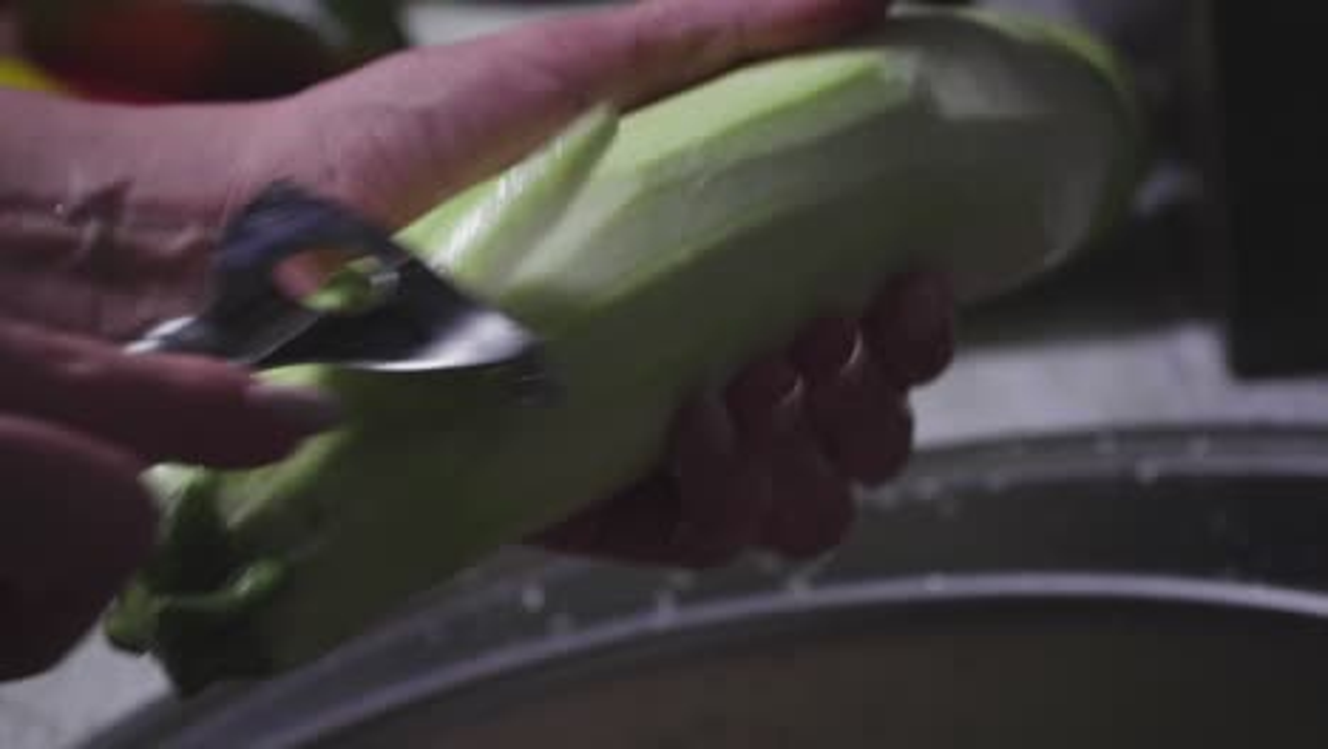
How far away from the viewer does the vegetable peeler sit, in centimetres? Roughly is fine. Roughly 58 centimeters.
